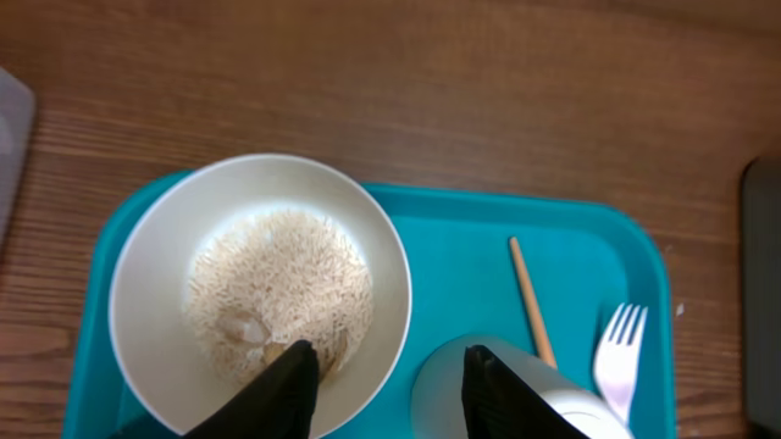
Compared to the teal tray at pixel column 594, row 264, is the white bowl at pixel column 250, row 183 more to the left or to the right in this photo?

left

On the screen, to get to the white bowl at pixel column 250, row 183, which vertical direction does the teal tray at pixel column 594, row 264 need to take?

up

